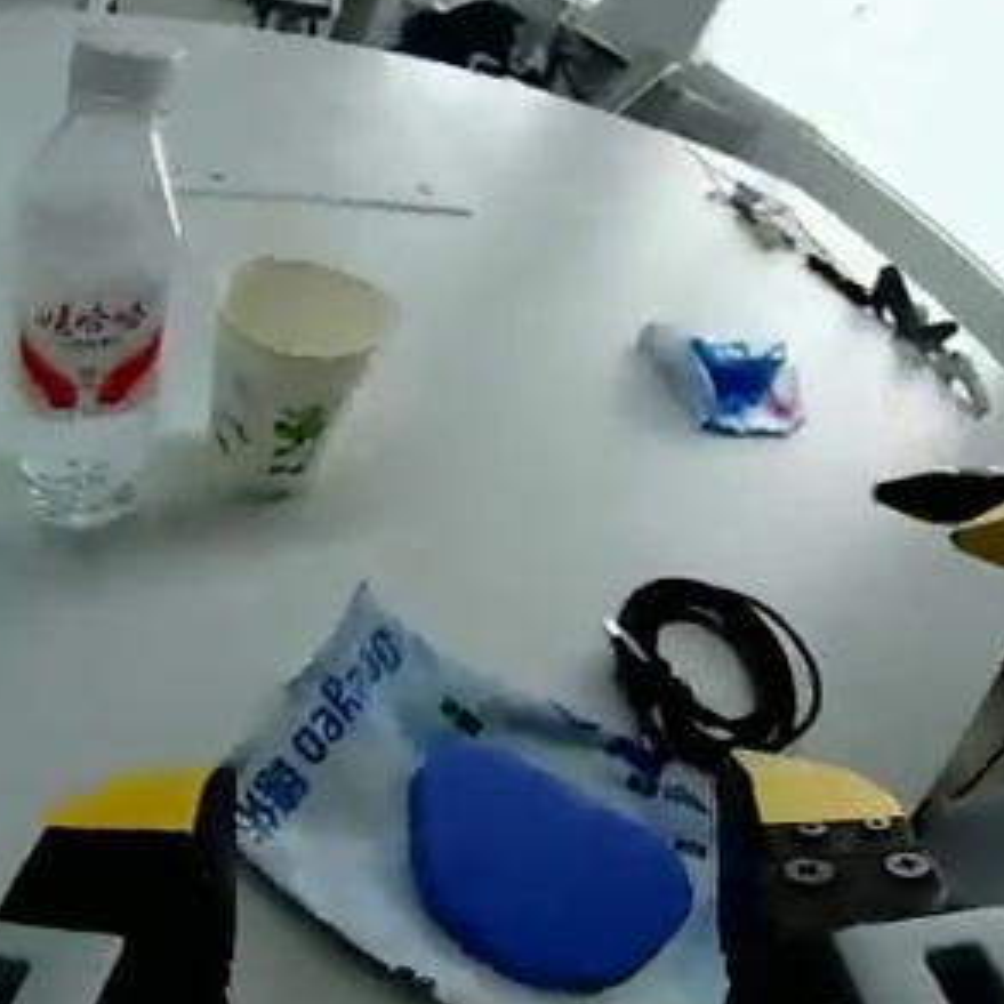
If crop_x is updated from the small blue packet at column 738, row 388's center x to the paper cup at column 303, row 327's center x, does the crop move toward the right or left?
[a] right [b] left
b
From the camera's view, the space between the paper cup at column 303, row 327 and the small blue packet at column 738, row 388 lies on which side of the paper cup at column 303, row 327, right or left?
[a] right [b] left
a
